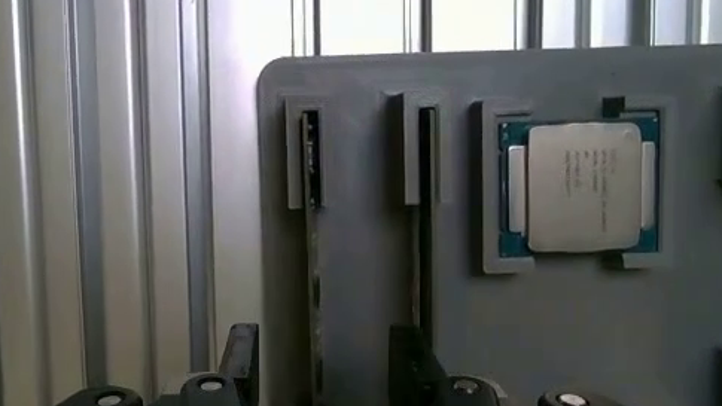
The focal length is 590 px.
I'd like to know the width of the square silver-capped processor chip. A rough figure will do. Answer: 0.04 metres, roughly.
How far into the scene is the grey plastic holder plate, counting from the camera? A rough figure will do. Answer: Close to 0.21 metres.
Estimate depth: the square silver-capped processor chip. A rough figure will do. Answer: The square silver-capped processor chip sits about 0.19 metres away.
